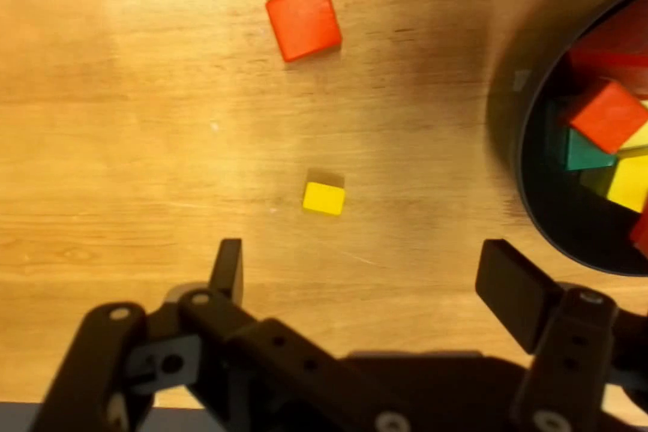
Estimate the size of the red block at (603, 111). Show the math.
Real size ≈ 3.5 cm
Endpoints: (584, 93), (629, 137)
Apparent size = √((629 - 584)² + (137 - 93)²) = 63 px
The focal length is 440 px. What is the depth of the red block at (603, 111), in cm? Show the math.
Distance from the camera = focal length · real size / apparent size = 440 · 3.5 / 63 = 24.4 cm
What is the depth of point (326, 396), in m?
0.07
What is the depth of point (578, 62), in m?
0.26
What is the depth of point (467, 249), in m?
0.34
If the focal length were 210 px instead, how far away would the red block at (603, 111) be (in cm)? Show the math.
Distance from the camera = focal length · real size / apparent size = 210 · 3.5 / 63 = 11.7 cm
